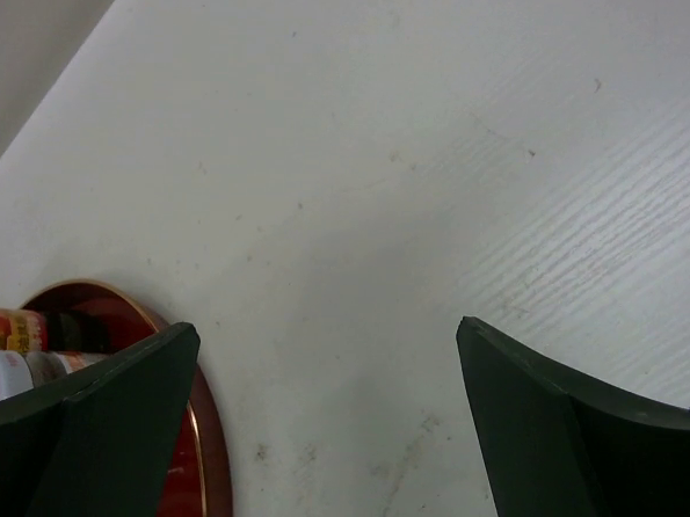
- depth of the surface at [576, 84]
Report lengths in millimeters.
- Roughly 198 millimeters.
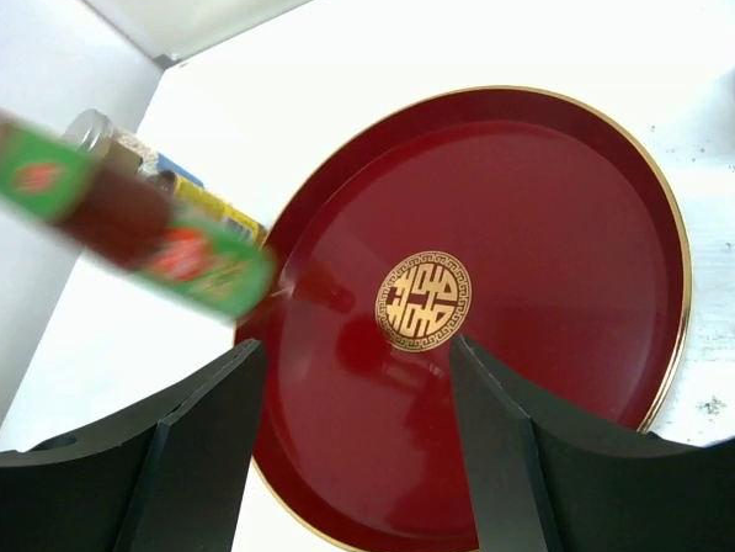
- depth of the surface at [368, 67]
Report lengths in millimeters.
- Roughly 464 millimeters.
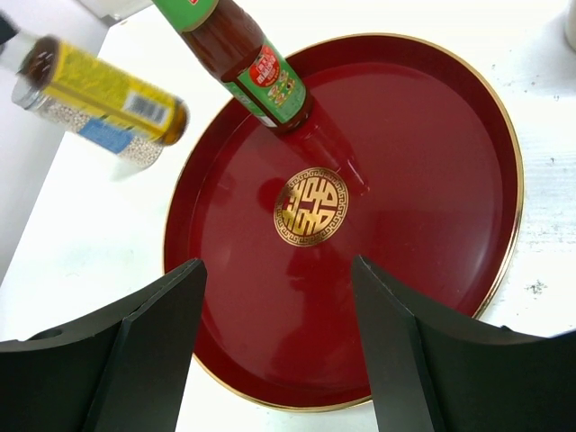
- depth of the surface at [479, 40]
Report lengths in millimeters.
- Roughly 268 millimeters.
